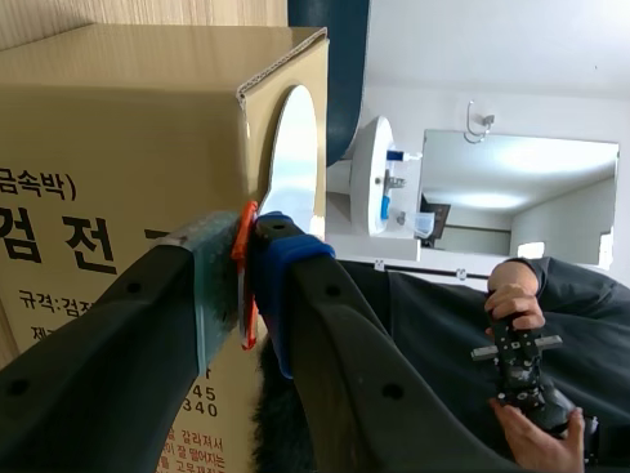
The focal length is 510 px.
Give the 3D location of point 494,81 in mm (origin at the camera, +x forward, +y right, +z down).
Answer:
(2433, 863, -749)

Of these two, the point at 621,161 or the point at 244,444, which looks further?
the point at 621,161

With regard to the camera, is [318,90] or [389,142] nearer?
[318,90]

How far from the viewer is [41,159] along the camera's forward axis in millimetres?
144

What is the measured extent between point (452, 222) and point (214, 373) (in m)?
2.899

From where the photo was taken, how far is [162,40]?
17.9 cm

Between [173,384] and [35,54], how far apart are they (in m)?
0.132

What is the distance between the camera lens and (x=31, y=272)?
0.556 feet

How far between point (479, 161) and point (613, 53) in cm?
83.3

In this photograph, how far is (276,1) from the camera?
47.1cm

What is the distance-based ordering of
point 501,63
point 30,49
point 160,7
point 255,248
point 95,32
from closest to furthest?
point 255,248
point 30,49
point 95,32
point 160,7
point 501,63

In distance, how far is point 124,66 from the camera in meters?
0.144

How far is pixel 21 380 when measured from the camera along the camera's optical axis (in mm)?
62

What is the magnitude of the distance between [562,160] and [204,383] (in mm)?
2746

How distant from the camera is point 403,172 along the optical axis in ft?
8.635

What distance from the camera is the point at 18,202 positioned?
0.508 feet

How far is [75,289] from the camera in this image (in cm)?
16.8

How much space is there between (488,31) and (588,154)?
0.914 meters

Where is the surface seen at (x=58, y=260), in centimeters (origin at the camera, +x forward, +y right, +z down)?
(16.3, -8.5, 0.8)

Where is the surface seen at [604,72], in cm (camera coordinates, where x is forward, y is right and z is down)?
(218.1, 125.3, -70.9)

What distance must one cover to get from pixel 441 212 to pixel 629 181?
3.027ft

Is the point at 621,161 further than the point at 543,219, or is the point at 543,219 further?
the point at 543,219

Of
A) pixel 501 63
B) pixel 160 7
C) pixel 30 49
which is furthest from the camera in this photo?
pixel 501 63
